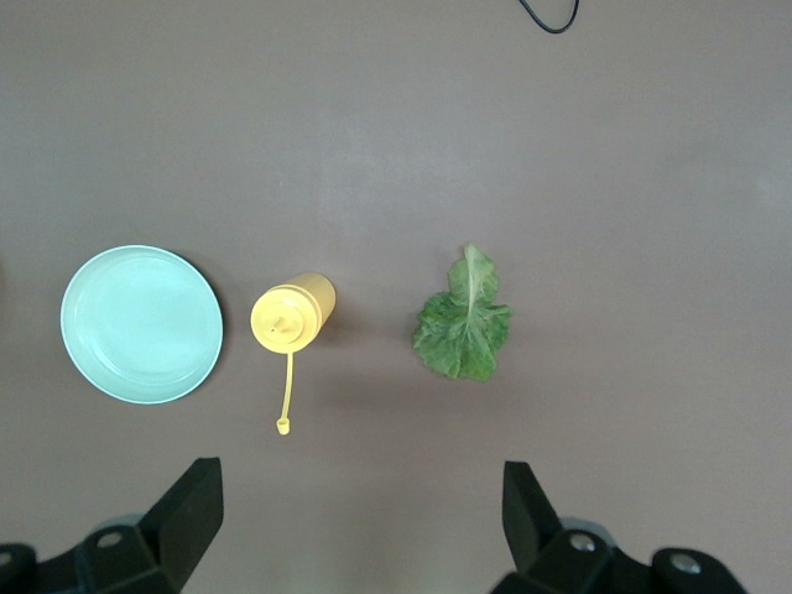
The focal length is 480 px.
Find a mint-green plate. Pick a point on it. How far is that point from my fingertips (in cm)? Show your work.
Where the fingertips would meet: at (367, 473), depth ≈ 16.4 cm
Mint-green plate: at (141, 321), depth ≈ 59.9 cm
Forward = object depth - fingertip depth = 59.9 - 16.4 = 43.5 cm
Right of the fingertips ≈ -31.3 cm
Down from the fingertips ≈ -3.2 cm
Total distance = √(forward² + right² + down²) = √(43.5² + (-31.3)² + (-3.2)²) = 53.7 cm
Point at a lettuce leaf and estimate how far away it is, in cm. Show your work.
Location: (460, 334)
Edge pixels: (436, 370), (498, 281)
Size in the image = √((498 - 436)² + (370 - 281)²) = 108 px
True size ≈ 13.6 cm
Depth = focal length · true size / size in the image = 480 · 13.6 / 108 = 60.4 cm
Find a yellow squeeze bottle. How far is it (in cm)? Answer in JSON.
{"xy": [290, 314], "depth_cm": 43.3}
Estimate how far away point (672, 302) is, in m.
0.603
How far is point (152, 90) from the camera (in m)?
0.570
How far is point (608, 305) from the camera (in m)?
0.604
